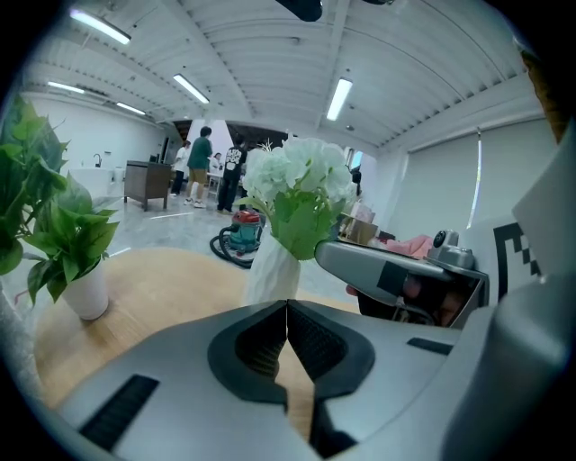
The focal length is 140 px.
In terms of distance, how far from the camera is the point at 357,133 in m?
2.95

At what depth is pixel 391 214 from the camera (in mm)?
2616

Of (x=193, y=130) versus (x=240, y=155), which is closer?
(x=240, y=155)

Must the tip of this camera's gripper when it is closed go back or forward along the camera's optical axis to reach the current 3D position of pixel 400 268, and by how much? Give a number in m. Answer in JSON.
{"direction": "back", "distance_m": 0.032}

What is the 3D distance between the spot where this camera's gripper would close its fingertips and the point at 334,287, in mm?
1385

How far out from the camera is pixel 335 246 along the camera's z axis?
11.6cm

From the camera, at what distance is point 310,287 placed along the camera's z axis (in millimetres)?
1211

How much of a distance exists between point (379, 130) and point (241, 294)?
4.06m

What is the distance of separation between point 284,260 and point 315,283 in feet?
4.24

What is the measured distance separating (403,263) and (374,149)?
15.498 ft

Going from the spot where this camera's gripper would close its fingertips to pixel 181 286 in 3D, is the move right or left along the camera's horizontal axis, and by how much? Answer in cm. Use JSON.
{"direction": "left", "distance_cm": 25.6}

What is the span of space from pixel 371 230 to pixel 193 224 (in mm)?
3210

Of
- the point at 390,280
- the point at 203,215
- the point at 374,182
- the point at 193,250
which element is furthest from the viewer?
the point at 374,182

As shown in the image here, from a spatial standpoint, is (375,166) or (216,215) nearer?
(216,215)

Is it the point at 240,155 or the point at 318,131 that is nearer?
the point at 240,155

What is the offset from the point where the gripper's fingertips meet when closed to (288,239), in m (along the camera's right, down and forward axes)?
(-0.006, -0.045, 0.031)

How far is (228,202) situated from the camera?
8.880 feet

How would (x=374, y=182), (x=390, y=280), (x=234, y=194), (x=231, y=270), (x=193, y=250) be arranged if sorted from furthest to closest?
1. (x=374, y=182)
2. (x=234, y=194)
3. (x=193, y=250)
4. (x=231, y=270)
5. (x=390, y=280)

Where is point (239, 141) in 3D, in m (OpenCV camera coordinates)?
(-0.923, -1.778, 2.322)

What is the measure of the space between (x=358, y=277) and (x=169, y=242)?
1653mm

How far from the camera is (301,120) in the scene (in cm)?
320.1

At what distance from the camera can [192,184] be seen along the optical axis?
8.364ft

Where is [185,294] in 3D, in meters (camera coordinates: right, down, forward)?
(-0.224, 0.140, 0.246)

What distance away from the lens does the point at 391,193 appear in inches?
99.59

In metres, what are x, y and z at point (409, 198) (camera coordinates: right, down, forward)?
(2.456, -0.675, 2.164)

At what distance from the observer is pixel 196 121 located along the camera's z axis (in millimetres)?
3458

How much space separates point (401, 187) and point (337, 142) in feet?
7.05
